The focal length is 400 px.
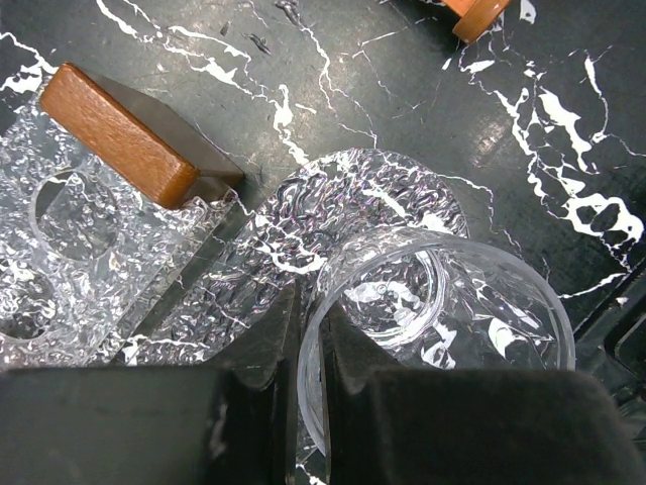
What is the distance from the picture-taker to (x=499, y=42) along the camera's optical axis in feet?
0.64

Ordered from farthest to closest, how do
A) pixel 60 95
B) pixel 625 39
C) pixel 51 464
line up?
pixel 625 39, pixel 60 95, pixel 51 464

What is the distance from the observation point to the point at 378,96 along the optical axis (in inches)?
7.92

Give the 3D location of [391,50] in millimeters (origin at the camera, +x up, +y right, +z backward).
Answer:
(98, 38, -197)

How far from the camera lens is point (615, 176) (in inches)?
7.96

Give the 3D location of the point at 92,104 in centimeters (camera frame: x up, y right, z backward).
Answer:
(4.7, -7.5, -13.2)

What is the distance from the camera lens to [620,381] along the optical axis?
222 millimetres

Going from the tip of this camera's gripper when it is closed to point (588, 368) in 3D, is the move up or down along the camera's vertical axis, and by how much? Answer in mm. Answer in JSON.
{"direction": "down", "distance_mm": 51}

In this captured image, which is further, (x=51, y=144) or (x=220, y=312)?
(x=220, y=312)

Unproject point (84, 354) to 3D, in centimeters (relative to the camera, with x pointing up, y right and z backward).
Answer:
(-4.5, -9.6, -16.2)

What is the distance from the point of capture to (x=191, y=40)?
7.90 inches

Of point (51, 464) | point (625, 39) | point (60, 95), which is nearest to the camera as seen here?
point (51, 464)

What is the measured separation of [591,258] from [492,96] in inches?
4.01

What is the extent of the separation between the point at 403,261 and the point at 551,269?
3.24 inches

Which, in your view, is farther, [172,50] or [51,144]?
[172,50]

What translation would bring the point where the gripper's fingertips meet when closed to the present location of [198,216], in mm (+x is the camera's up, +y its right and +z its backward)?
(30, -42, 0)

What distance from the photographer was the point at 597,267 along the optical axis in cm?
21.1

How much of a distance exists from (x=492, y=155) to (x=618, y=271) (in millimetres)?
94

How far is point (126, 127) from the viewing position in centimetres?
13.3

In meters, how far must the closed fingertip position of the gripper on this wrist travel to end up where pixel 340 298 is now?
0.06

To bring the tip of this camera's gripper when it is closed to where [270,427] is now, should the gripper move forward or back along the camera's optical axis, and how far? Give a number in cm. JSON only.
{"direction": "back", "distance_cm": 9.8}

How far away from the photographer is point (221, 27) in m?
0.20

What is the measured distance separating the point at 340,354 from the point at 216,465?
5.1cm

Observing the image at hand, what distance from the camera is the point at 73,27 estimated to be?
0.20 m

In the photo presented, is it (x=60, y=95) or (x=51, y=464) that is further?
(x=60, y=95)

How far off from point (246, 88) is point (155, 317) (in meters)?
0.14

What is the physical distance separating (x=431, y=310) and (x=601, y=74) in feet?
0.47
